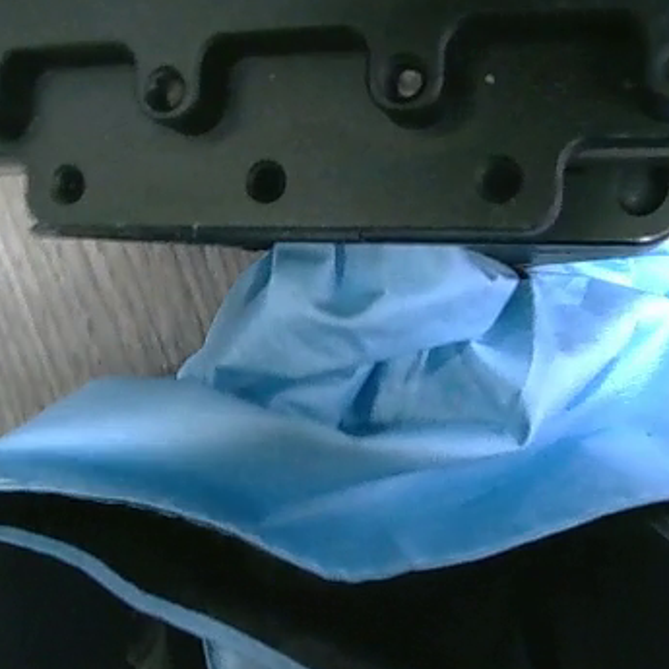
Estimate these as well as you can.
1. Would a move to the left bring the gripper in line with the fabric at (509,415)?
no
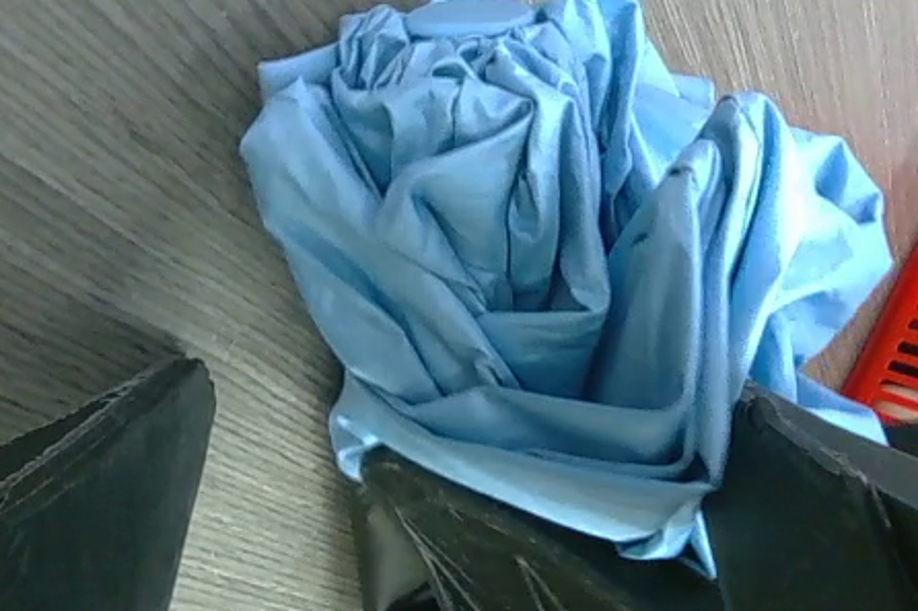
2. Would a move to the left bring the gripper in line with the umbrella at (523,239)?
no
